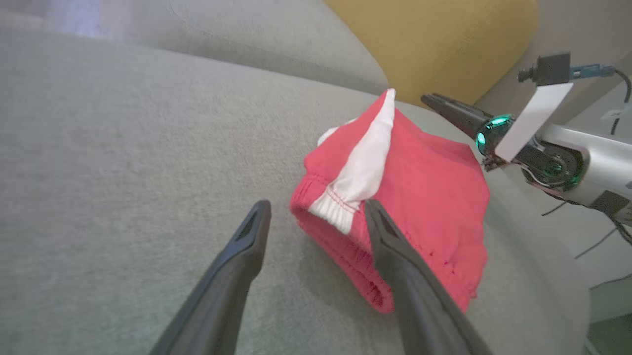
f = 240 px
range to the yellow cushion at 434,45: 59.9cm
